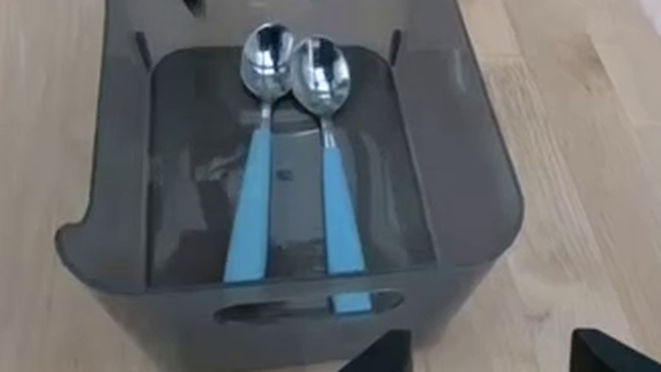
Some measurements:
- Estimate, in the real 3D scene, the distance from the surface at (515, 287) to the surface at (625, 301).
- 51 mm
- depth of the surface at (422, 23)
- 298 mm
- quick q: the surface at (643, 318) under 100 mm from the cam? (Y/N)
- N
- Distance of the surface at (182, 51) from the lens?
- 351 mm
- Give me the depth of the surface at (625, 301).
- 276 mm
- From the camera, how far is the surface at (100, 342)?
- 259 mm
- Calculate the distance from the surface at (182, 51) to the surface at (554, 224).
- 203 mm
